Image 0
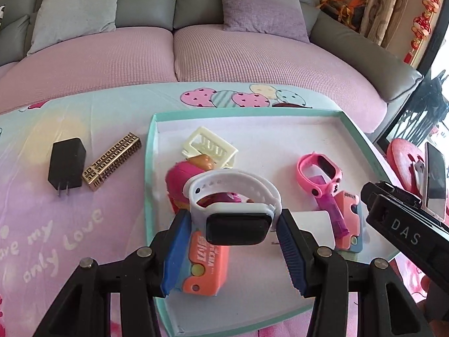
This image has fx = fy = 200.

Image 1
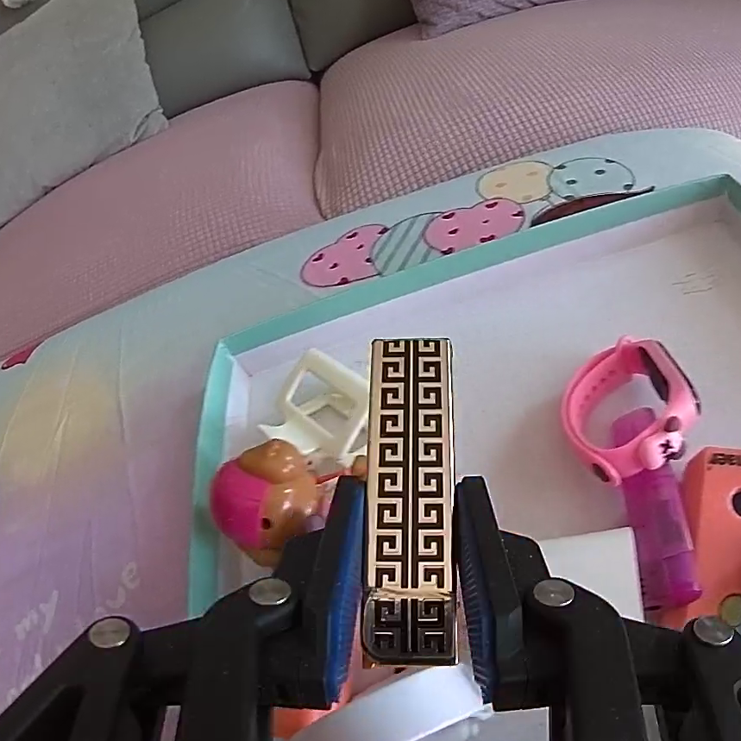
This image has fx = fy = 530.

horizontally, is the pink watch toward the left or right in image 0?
right
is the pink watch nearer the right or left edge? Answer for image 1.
right
